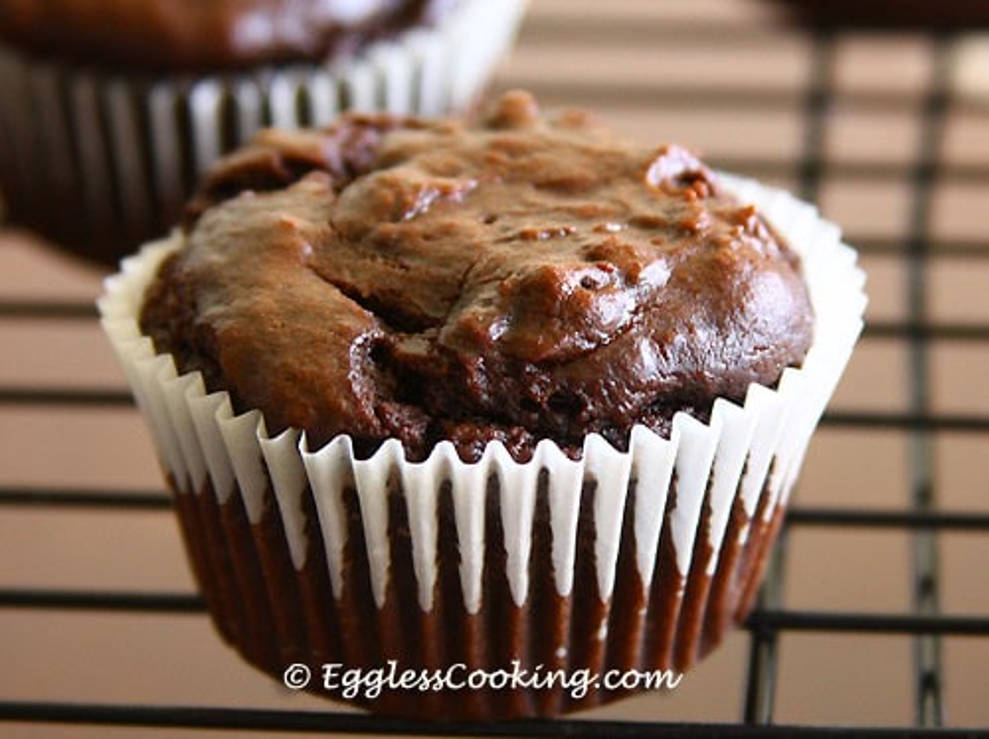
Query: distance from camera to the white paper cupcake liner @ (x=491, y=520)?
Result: About 22.2 cm.
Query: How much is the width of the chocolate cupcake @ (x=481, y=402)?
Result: About 6.4 cm.
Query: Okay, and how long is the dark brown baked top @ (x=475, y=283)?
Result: About 6.0 cm.
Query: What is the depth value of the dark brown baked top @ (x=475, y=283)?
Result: About 22.4 cm.
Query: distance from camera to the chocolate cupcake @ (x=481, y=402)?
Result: About 21.9 cm.
